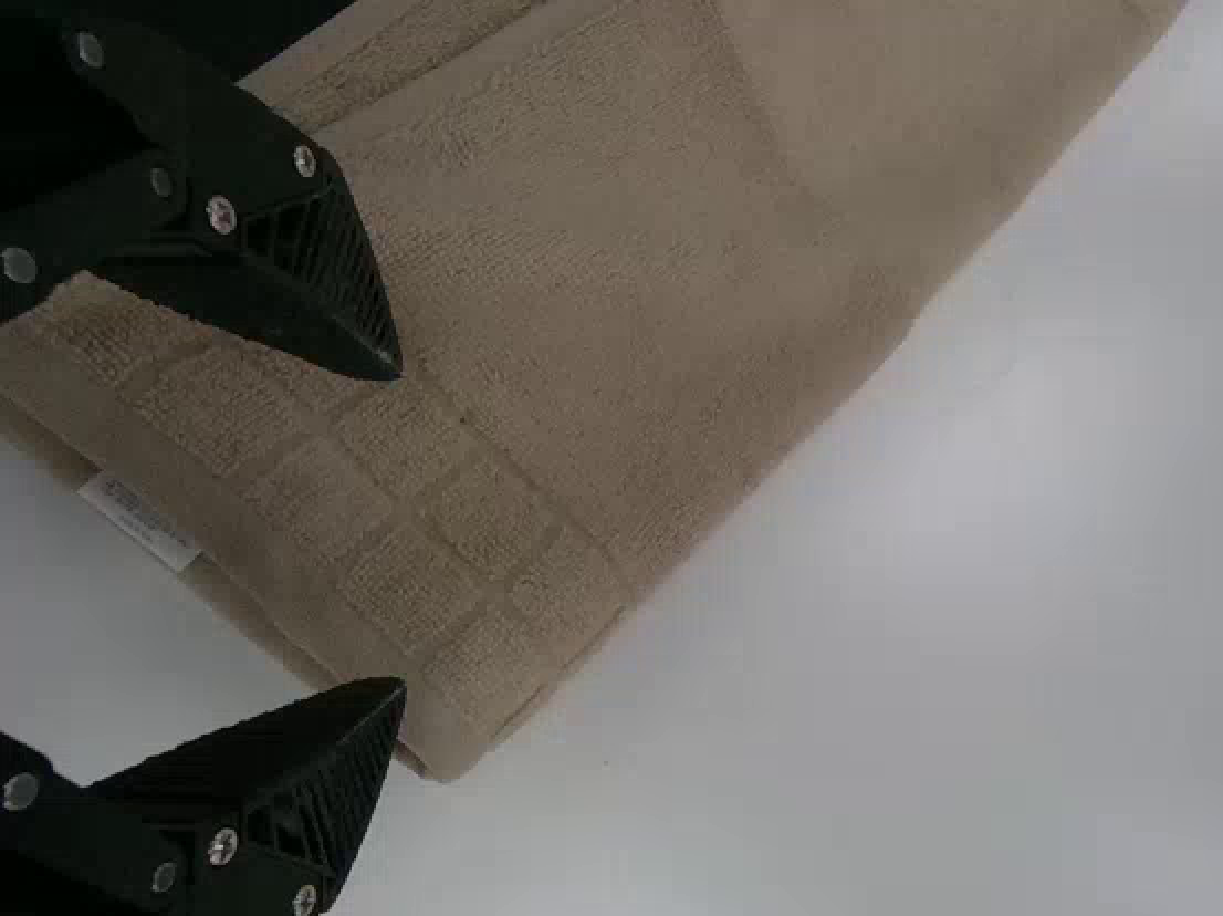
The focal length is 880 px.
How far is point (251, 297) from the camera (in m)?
0.136
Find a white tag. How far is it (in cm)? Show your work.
Pixel: (105, 492)
Endpoints: (92, 481), (188, 561)
Apparent span = √((188 − 92)² + (561 − 481)²) = 125 px
Real span ≈ 2.7 cm
Distance = focal length × real span / apparent span = 880 × 2.7 / 125 = 19.0 cm
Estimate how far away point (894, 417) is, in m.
0.330
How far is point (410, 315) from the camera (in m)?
0.219
